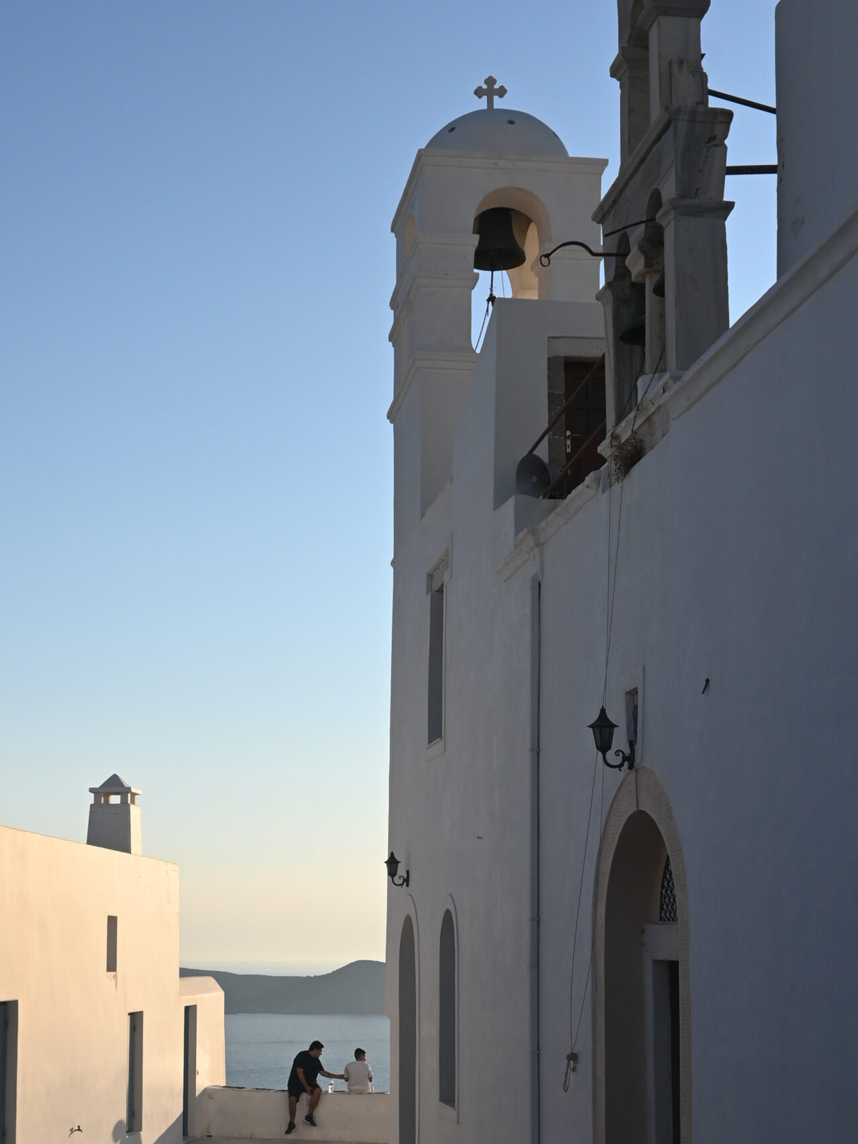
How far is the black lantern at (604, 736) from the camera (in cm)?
894.5
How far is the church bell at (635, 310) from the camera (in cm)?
968.0
